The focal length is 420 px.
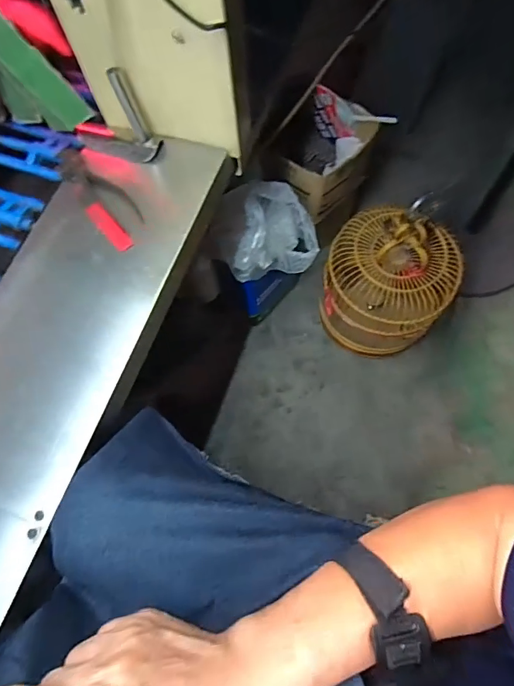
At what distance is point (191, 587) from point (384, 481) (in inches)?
33.89

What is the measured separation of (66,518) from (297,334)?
0.946 m

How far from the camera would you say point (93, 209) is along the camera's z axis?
62.8 cm

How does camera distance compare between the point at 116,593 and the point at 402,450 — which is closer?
the point at 116,593

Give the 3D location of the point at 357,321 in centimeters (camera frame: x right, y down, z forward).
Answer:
(27.4, -6.0, 112.9)

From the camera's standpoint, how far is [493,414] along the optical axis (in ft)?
4.244

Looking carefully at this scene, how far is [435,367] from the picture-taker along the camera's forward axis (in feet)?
4.483

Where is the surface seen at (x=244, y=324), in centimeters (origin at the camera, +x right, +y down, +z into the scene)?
(-3.8, -5.8, 131.0)

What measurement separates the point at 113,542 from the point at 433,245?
92.7 centimetres

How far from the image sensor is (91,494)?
455 mm

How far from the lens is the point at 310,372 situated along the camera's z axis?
1.265m

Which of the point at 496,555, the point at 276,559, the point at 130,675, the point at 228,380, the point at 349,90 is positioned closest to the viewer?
the point at 130,675

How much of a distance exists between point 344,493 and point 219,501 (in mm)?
795

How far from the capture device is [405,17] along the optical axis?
1.383m

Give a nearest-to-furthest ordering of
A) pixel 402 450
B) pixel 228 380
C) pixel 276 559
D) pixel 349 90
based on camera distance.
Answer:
1. pixel 276 559
2. pixel 402 450
3. pixel 228 380
4. pixel 349 90

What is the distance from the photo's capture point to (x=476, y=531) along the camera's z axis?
0.880 ft

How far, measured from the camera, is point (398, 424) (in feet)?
3.856

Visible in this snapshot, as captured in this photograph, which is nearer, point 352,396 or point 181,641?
point 181,641

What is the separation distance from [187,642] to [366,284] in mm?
868

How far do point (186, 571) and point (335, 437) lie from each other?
33.37 inches

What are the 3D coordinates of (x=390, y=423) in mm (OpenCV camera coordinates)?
(378, 228, 1175)

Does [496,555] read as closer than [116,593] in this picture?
Yes

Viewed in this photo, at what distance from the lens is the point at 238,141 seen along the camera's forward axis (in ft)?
2.113
